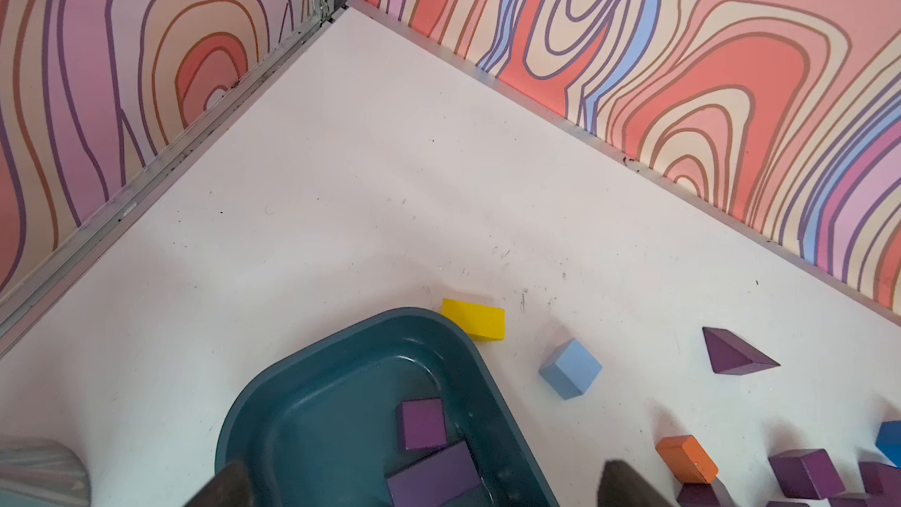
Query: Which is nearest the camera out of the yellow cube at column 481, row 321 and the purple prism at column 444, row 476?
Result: I'd say the purple prism.
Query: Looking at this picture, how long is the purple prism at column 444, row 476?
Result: It's about 2.4 inches long.
